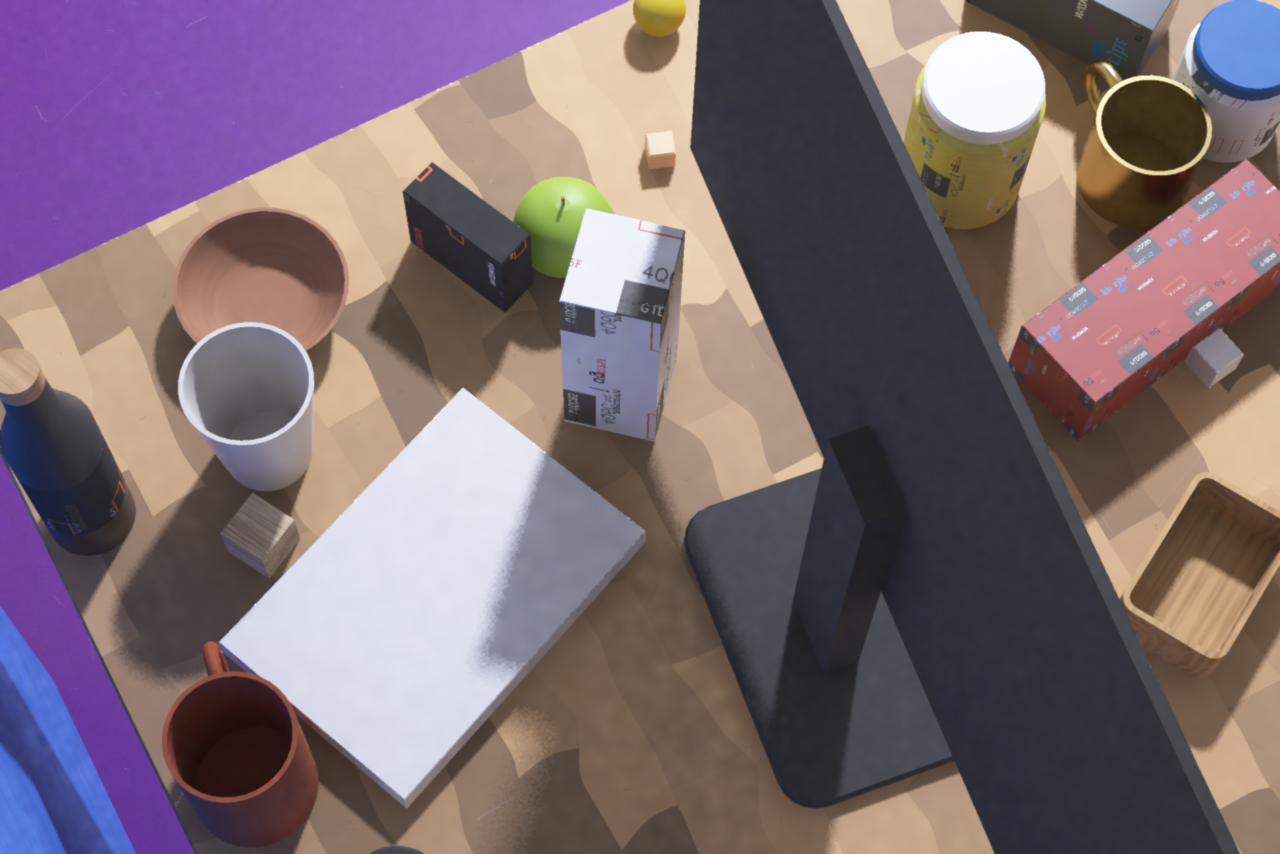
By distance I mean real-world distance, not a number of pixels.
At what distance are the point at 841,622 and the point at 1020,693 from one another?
261 millimetres

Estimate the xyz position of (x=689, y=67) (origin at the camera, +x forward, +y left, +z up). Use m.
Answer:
(1.749, -0.037, 0.267)

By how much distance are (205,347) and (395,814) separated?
328 mm

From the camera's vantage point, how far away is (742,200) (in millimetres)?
1460

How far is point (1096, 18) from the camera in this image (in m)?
1.702

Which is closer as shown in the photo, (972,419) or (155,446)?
(972,419)

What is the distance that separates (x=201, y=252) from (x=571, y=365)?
29.7 cm

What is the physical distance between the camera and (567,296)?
4.802 feet

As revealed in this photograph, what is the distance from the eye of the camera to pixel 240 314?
5.438 ft

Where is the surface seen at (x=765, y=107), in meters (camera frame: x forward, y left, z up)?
(1.331, -0.071, 0.181)

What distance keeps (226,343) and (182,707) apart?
0.823 ft

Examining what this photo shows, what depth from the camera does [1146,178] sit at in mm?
1636

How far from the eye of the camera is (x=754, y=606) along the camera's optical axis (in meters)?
1.569

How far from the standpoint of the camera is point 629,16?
1766mm

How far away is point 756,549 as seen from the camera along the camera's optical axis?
1.585m

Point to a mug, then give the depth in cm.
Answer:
(1144,141), 172.4 cm

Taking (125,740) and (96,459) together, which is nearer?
(96,459)

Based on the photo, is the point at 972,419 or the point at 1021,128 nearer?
the point at 972,419
